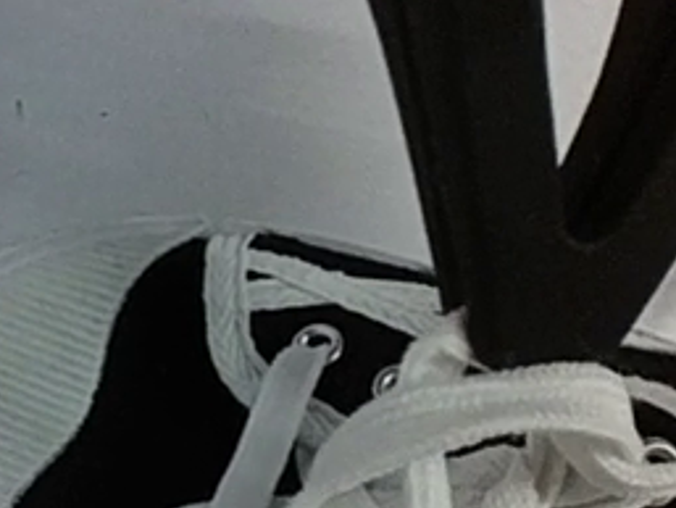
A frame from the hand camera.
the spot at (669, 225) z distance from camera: 3.5 inches
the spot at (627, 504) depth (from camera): 4.1 inches
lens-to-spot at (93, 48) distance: 9.1 inches
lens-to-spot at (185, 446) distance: 5.4 inches
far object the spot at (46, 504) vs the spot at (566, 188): The spot at (46, 504)
